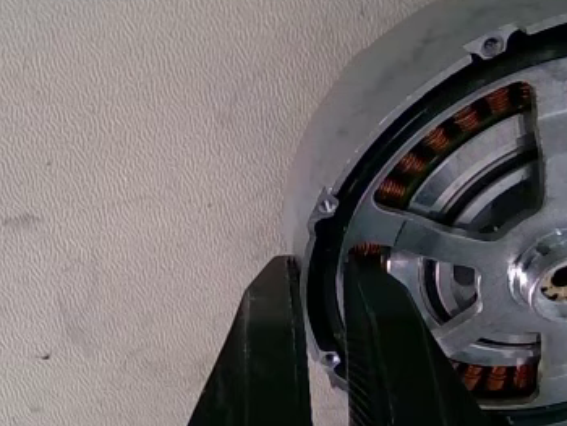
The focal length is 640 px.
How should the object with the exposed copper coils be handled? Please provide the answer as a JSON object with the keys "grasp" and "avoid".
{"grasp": "Hold it firmly by the solid metal rim.", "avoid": "Do not press on or scrape the copper coils."}

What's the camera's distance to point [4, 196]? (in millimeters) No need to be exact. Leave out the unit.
129

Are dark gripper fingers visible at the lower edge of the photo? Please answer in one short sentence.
Yes, dark gripper fingers are visible at the lower edge.

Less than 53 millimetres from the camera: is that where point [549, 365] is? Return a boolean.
False

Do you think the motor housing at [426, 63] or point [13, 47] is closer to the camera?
motor housing at [426, 63]

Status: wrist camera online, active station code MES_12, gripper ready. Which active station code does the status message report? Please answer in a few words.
Station code MES_12

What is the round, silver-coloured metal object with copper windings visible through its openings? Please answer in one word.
Motor

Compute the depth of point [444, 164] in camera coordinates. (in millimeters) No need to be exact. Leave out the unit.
95

